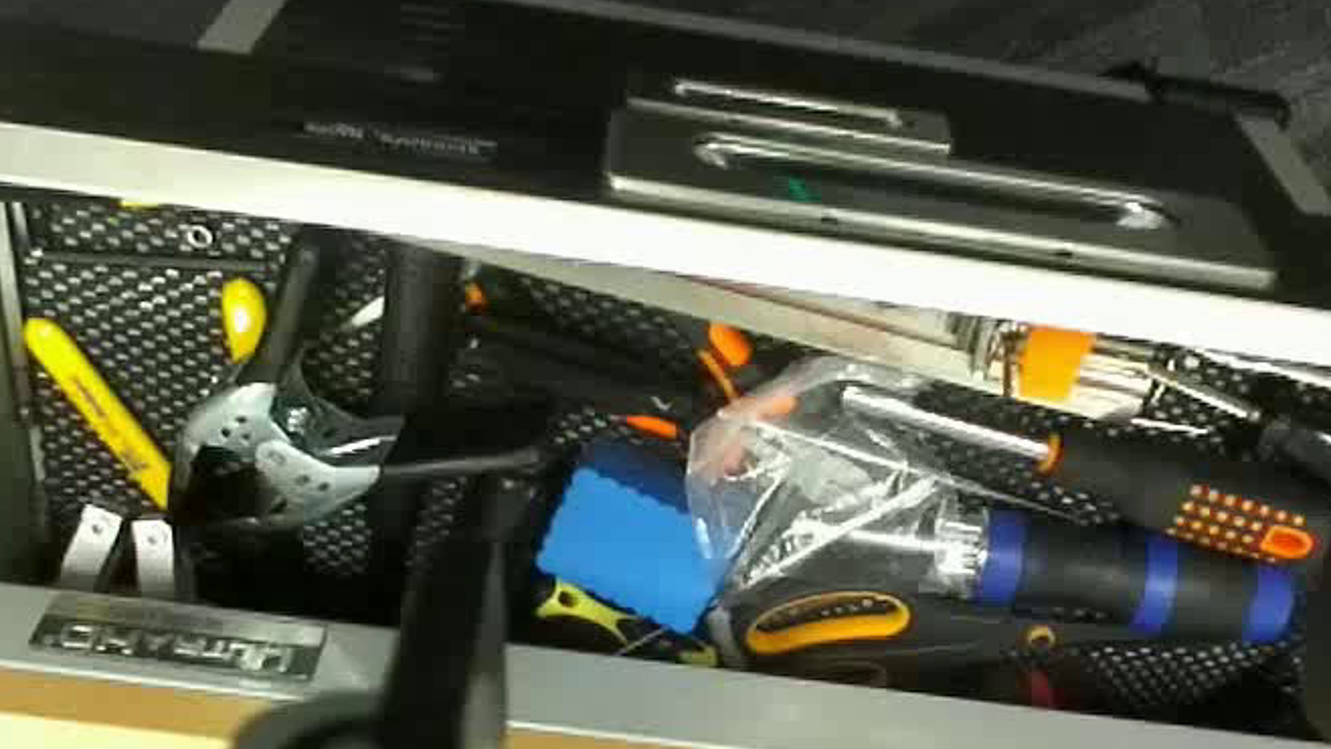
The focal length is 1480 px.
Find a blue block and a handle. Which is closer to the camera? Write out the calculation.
Blue block: at (628, 537), depth ≈ 55.1 cm
Handle: at (935, 197), depth ≈ 46.7 cm
Depths: 46.7 < 55.1
Closer to the camera: handle
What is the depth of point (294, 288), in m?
0.510
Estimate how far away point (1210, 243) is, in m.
0.478
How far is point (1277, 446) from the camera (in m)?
0.562
